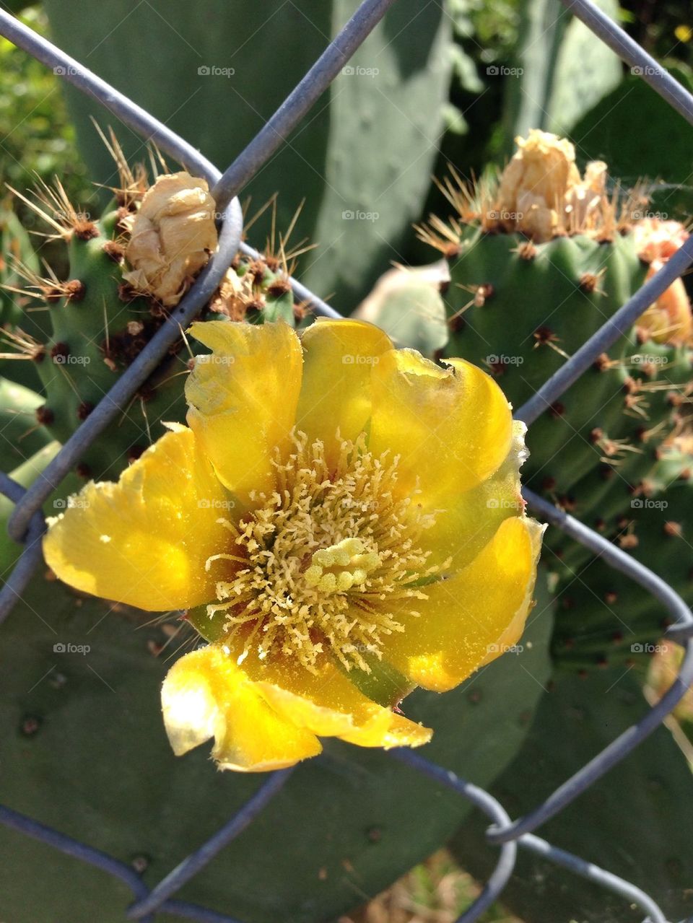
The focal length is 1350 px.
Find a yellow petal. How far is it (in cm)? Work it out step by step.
Pixel: (330, 704)
Edge pixels: (244, 665), (423, 743)
Span in the image = sqrt((423 - 244)^2 + (743 - 665)^2) = 195 px
Actual span: about 2.8 cm
Depth = focal length * actual span / span in the image = 1350 * 2.8 / 195 = 19.4 cm
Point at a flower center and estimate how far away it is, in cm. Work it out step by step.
Pixel: (325, 558)
Edge pixels: (266, 657), (388, 453)
Span in the image = sqrt((388 - 266)^2 + (657 - 453)^2) = 238 px
Actual span: about 3.8 cm
Depth = focal length * actual span / span in the image = 1350 * 3.8 / 238 = 21.6 cm
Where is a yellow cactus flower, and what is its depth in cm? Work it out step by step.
Pixel: (314, 538)
Edge pixels: (162, 690), (506, 402)
Span in the image = sqrt((506 - 162)^2 + (690 - 402)^2) = 449 px
Actual span: about 7.0 cm
Depth = focal length * actual span / span in the image = 1350 * 7.0 / 449 = 21.0 cm
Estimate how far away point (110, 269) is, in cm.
20.7
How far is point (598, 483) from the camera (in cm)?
27.8
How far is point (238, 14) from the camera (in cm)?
28.6
